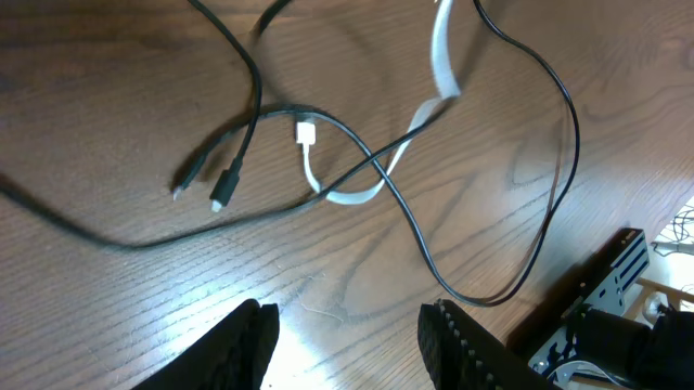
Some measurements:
Next: pixel (x=214, y=352) or pixel (x=284, y=294), which is closer to the camera?
pixel (x=214, y=352)
Give me the range from the camera to pixel (x=370, y=83).
approx. 29.1 centimeters
Give the depth of pixel (x=580, y=183) relative to the camera.
approx. 45.2 centimeters
Compute the norm of the vector from pixel (x=337, y=53) to pixel (x=214, y=352).
approx. 25.3 centimeters
Depth ordering question: pixel (x=454, y=313) in front of pixel (x=337, y=53) relative to the camera? (yes/no)
yes
